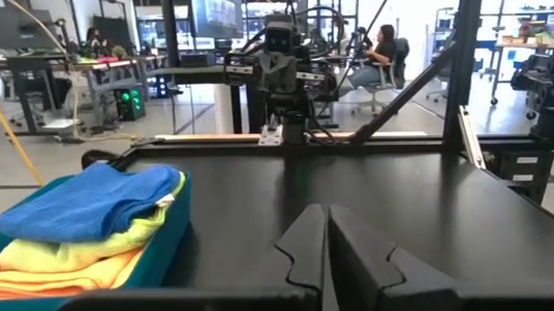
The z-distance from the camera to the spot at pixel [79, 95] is 173 in.
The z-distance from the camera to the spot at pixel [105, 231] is 12 in.
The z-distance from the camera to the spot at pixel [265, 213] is 20 in.
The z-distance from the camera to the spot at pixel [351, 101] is 158 in.
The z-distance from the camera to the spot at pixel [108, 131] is 167 in.
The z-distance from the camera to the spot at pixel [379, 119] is 30 in.
